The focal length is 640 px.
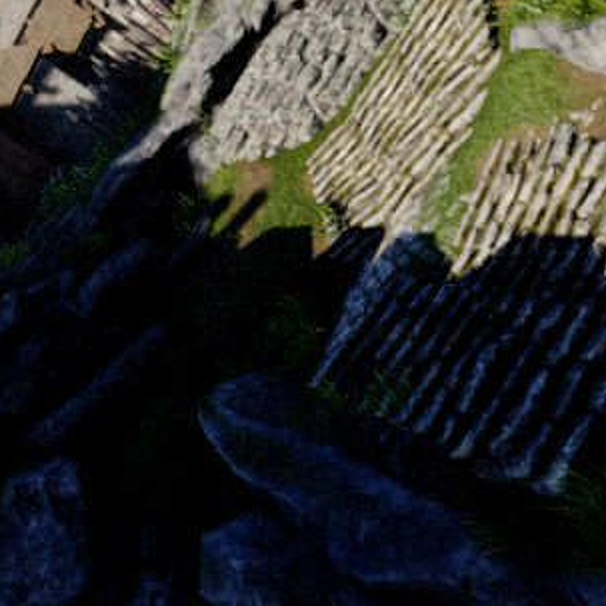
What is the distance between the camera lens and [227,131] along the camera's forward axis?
16.4 metres

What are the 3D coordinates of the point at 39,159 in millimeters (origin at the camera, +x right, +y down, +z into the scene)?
(-9423, -5105, 22012)

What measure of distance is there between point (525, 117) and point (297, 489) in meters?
6.09

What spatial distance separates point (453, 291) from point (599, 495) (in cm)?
367

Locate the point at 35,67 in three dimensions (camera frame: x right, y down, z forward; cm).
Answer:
(-1049, -918, 2420)

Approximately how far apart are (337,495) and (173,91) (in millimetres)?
12075

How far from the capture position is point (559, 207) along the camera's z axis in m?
8.72

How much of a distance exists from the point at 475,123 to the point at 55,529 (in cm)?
934

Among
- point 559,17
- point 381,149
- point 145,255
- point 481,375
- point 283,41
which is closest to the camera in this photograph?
point 481,375

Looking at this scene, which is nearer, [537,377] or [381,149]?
[537,377]

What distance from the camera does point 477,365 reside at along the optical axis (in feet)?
26.7

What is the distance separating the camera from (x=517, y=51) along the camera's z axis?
32.7ft

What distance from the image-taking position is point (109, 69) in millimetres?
18629

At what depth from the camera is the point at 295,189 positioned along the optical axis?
15447mm

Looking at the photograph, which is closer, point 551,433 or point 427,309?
point 551,433

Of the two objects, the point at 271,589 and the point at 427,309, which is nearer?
the point at 271,589

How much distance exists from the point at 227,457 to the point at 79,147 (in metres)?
19.5

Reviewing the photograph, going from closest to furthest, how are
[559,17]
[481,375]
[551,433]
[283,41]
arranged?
[551,433], [481,375], [559,17], [283,41]

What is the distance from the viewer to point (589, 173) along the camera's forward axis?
8.55 metres

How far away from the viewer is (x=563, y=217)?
8660 millimetres

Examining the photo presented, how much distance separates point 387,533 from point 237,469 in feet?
8.05

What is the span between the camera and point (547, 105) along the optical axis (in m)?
9.37

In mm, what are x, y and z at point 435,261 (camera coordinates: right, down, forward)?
(1937, -616, 9901)
